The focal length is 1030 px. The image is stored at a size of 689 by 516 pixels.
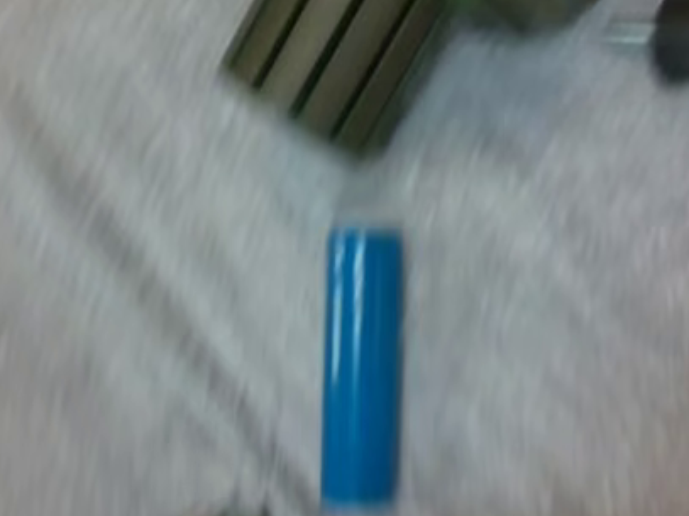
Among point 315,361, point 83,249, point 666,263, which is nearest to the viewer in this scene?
point 666,263

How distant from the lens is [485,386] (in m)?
0.241

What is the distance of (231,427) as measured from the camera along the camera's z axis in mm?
270

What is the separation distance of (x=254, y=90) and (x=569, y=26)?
72 millimetres

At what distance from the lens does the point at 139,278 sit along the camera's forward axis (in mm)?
286

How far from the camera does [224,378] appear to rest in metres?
0.272

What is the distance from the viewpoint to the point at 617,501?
227mm

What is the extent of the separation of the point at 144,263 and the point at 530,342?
0.111 meters

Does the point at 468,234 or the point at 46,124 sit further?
the point at 46,124

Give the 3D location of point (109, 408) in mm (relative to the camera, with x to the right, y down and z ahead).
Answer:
(-66, 42, 288)

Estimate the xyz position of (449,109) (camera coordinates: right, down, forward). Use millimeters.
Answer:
(25, -35, 249)

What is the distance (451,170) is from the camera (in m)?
0.248

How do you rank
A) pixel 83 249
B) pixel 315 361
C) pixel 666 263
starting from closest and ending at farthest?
1. pixel 666 263
2. pixel 315 361
3. pixel 83 249

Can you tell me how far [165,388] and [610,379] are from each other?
12.0 cm

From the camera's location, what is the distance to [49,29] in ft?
0.990

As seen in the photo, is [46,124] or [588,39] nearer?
[588,39]

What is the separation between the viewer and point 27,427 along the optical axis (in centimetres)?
30.1

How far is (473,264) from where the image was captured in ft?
0.801

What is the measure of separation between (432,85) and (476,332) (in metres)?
0.060

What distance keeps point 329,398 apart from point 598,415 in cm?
6.3

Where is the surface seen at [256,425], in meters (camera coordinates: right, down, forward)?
(-0.023, 0.044, 0.267)

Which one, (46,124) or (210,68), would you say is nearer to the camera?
(210,68)

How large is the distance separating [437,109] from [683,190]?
6.1 centimetres
